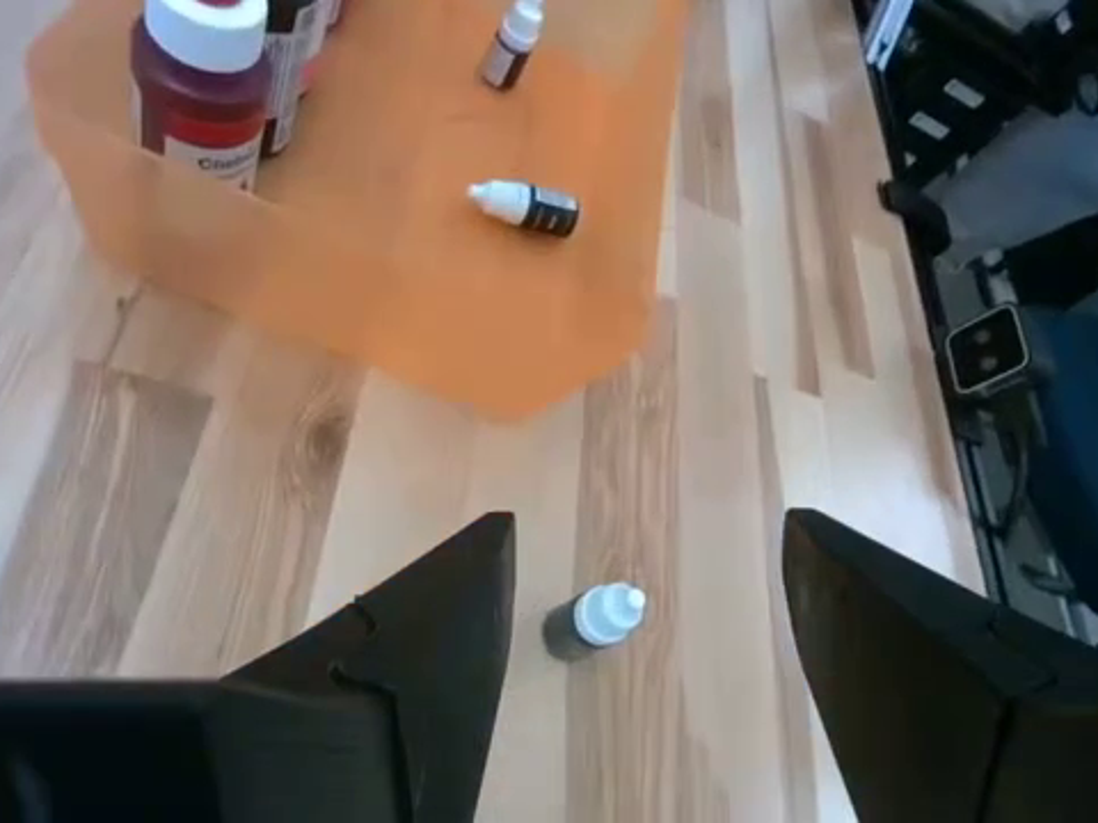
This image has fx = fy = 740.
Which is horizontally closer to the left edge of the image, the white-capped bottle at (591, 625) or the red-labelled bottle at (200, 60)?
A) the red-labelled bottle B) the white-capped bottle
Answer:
A
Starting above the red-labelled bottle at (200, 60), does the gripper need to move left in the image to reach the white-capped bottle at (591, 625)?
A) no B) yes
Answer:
A
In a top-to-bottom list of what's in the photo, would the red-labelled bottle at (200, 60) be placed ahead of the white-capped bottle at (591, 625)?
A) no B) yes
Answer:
B
